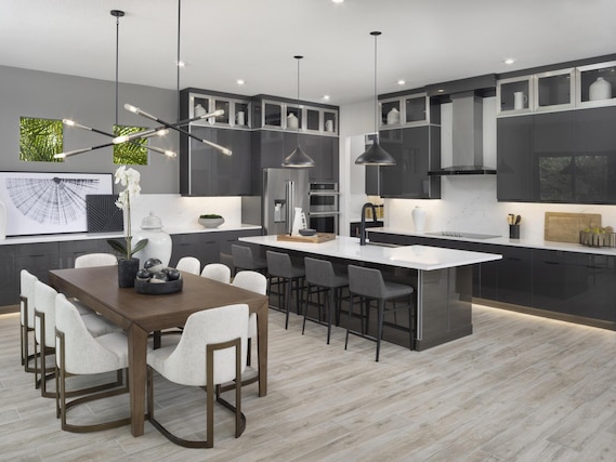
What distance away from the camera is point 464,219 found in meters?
7.83

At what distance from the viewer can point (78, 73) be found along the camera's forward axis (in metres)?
7.06

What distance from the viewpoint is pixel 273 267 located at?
6.06 metres

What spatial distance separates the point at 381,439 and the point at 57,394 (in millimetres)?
2233

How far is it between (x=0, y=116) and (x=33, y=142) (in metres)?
0.49

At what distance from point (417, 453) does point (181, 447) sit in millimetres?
1405

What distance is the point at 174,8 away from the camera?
15.0 feet

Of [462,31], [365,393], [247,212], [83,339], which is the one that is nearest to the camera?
[83,339]

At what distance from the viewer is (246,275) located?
4456mm

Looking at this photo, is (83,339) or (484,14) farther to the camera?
(484,14)

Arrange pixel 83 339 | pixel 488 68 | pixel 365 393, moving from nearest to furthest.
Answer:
1. pixel 83 339
2. pixel 365 393
3. pixel 488 68

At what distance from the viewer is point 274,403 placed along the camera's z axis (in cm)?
383

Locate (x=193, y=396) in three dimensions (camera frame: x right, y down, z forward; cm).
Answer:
(-86, 124, 395)

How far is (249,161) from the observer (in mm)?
8897

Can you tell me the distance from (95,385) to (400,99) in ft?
20.1

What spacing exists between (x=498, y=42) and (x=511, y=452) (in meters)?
4.19

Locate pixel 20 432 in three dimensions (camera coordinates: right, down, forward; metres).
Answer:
(-1.83, 1.28, 3.34)

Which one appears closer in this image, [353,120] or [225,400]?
[225,400]

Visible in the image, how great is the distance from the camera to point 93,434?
10.9ft

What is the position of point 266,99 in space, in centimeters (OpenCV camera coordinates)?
(-68, -218, 872)

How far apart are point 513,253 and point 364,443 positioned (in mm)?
4128

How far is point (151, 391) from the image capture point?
11.6ft

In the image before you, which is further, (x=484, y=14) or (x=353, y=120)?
(x=353, y=120)
